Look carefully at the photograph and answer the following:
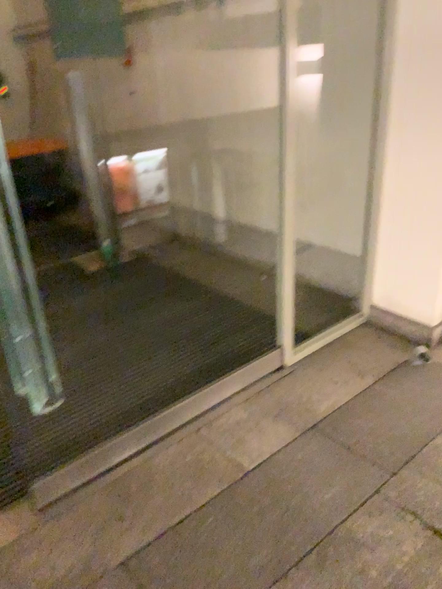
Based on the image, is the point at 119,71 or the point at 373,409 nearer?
the point at 373,409

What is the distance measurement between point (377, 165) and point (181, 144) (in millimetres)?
1851

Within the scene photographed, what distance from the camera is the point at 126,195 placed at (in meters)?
4.28

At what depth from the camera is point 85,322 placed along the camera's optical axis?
9.53ft

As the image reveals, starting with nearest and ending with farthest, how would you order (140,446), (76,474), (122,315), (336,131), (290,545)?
1. (290,545)
2. (76,474)
3. (140,446)
4. (336,131)
5. (122,315)

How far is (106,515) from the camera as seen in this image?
166cm

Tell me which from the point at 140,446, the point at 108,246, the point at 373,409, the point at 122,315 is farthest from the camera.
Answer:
the point at 108,246

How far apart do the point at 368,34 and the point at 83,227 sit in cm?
302

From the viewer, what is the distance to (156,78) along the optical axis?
366 centimetres

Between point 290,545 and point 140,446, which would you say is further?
point 140,446

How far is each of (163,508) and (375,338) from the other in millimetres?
1453

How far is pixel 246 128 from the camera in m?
3.26

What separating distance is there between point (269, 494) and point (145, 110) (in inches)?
121

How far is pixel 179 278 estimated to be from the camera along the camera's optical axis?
136 inches

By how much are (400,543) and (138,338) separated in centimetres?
165

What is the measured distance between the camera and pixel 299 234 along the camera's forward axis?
10.1 feet

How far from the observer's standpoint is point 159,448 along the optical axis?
1.94 meters

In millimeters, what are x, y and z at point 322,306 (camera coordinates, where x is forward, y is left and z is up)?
(2930, -608, -107)

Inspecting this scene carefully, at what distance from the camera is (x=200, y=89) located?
3.40 m

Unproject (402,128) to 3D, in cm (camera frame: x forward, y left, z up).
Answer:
(233, -86, 75)

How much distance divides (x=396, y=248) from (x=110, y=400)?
1.61 meters

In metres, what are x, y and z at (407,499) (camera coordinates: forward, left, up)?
(1.65, -0.63, -0.71)

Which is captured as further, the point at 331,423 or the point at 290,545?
the point at 331,423
